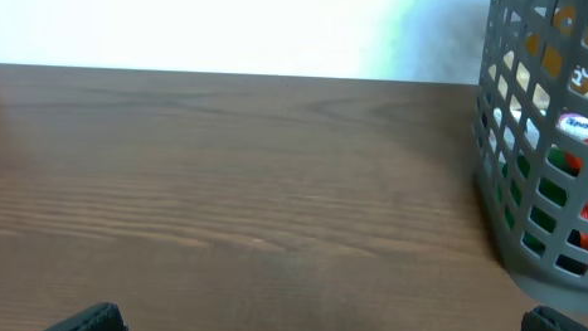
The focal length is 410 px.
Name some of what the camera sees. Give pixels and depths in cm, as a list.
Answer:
- white wall [193, 6]: 58.5 cm

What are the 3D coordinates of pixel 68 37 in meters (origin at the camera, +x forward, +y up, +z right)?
(0.631, 0.189, -0.331)

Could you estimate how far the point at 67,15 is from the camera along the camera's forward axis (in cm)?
61.3

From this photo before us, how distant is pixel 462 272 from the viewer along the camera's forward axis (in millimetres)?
304

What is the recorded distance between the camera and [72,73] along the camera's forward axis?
633 mm

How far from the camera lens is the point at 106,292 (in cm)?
29.8

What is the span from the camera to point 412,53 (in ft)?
1.907

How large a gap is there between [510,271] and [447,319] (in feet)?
0.231

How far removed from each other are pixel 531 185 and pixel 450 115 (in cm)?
28.1

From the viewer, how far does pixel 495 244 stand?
326mm

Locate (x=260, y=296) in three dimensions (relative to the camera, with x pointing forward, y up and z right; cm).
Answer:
(29.2, -9.4, -2.4)

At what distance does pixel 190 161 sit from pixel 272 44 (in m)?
0.248

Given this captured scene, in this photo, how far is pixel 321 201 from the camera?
0.378 m

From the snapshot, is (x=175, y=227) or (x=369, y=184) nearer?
(x=175, y=227)

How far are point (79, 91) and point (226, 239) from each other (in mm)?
372

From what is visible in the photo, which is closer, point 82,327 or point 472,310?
point 82,327

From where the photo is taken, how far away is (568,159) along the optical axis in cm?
22.2

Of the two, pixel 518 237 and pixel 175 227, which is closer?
pixel 518 237
